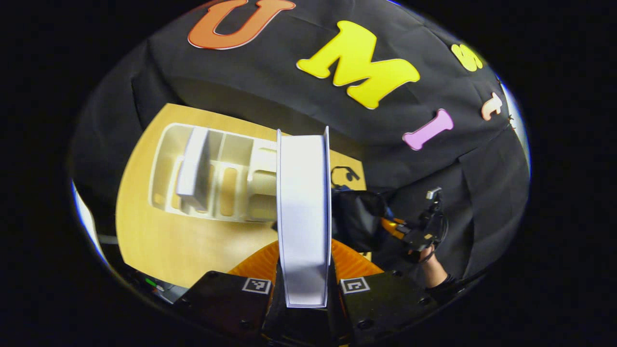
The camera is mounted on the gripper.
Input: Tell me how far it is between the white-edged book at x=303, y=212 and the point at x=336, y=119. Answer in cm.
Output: About 55.7 cm
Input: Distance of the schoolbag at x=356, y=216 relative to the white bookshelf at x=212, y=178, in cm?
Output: About 50.7 cm
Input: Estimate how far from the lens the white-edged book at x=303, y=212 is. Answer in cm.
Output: About 10.2 cm
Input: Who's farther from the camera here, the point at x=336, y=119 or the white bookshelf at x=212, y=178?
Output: The point at x=336, y=119
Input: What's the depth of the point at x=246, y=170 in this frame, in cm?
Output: About 51.4 cm
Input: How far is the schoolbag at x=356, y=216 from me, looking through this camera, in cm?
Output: About 47.1 cm
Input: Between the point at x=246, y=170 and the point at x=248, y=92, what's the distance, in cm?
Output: About 32.1 cm
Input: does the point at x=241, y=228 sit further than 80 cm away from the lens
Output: No
